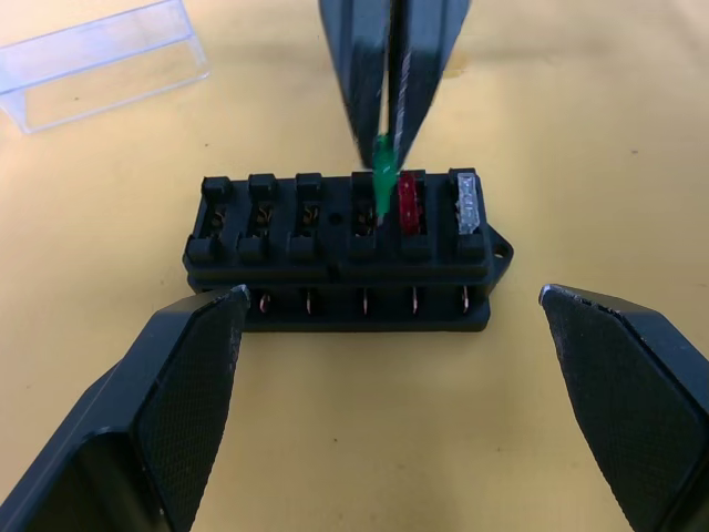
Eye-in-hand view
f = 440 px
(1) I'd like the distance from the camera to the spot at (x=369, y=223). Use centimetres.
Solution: 13.2cm
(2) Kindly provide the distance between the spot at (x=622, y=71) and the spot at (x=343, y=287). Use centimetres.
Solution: 16.5cm
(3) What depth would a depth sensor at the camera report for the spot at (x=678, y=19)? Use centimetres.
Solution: 20.9cm
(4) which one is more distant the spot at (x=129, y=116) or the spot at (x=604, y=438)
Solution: the spot at (x=129, y=116)
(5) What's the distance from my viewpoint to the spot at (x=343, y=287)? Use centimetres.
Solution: 13.1cm
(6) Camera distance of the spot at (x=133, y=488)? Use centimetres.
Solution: 5.8cm
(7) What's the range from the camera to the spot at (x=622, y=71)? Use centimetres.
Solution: 19.2cm
